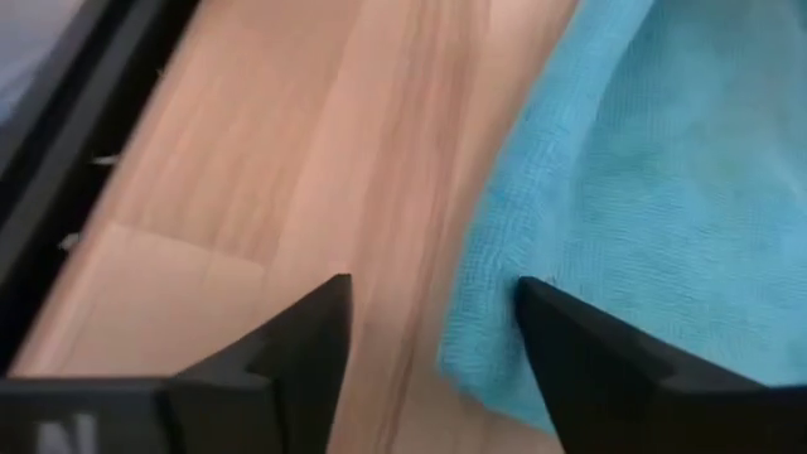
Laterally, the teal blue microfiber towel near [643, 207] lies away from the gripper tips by 6.9cm to the right.
